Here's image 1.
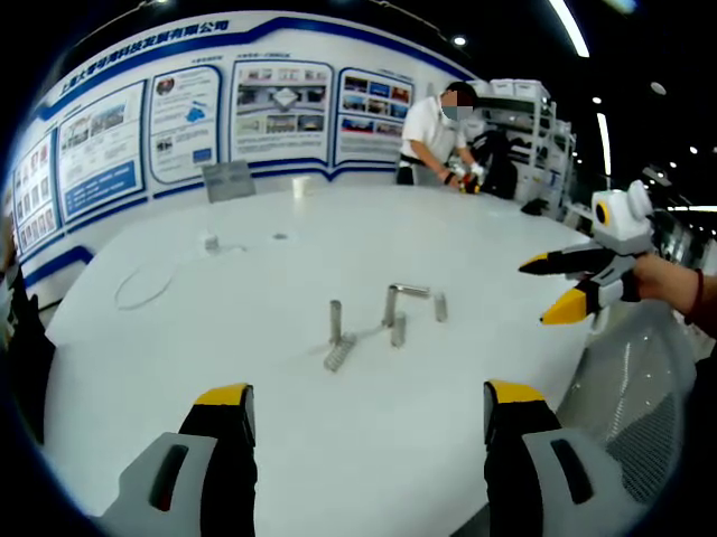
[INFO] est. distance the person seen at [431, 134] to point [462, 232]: 41.5 inches
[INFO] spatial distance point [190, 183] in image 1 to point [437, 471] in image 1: 92.2 inches
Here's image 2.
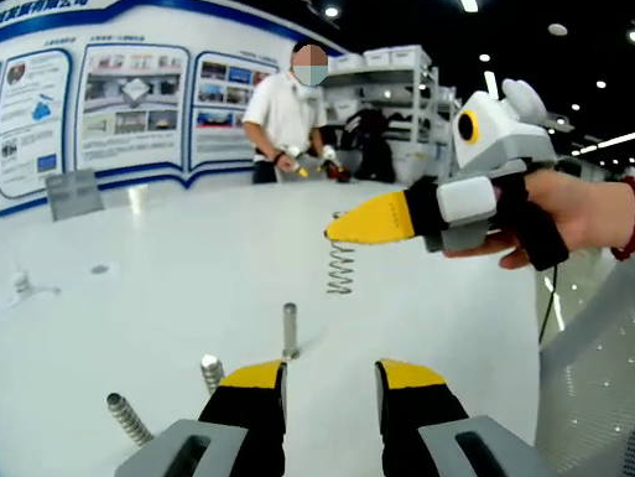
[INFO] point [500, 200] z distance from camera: 5.0 inches
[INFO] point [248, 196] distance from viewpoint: 39.9 inches
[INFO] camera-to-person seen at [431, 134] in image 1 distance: 53.0 inches
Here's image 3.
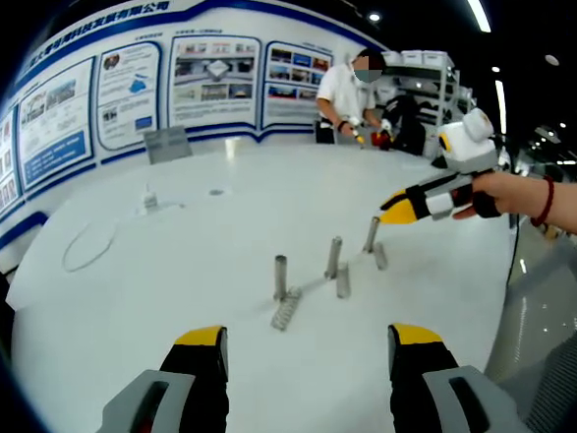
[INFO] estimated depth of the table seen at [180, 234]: 13.1 inches
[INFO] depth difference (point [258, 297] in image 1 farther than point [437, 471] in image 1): 7.7 inches
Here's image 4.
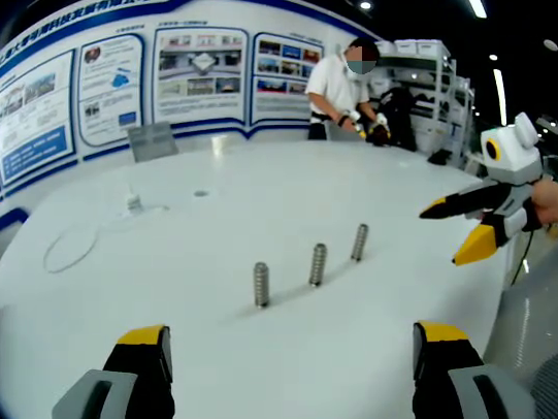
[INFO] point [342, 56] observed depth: 50.6 inches
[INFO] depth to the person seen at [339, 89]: 54.1 inches
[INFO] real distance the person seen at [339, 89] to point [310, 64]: 51.8 inches
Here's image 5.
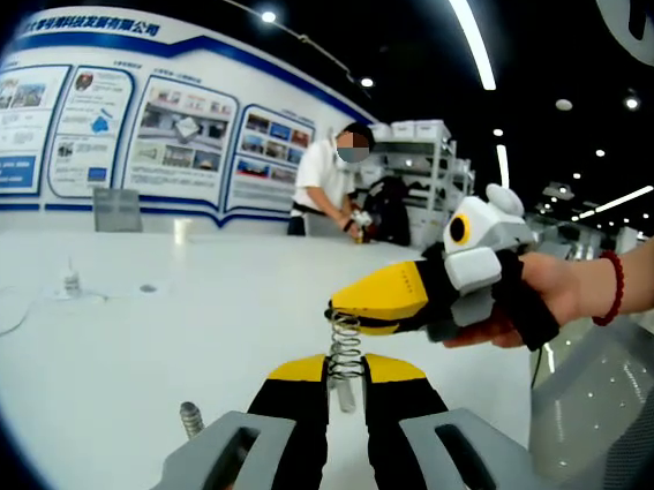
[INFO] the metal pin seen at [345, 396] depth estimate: 9.0 inches
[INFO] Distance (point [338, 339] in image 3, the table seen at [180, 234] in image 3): 11.8 inches
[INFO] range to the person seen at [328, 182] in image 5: 61.8 inches
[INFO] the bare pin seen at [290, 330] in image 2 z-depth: 8.8 inches
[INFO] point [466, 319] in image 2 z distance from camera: 11.7 inches
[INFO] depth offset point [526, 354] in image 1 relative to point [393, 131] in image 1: -82.5 inches
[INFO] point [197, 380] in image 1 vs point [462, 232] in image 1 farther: point [462, 232] in image 1
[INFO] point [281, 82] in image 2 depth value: 52.8 inches
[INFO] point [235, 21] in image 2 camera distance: 71.2 inches
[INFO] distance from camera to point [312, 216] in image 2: 30.0 inches
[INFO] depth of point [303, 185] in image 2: 54.8 inches
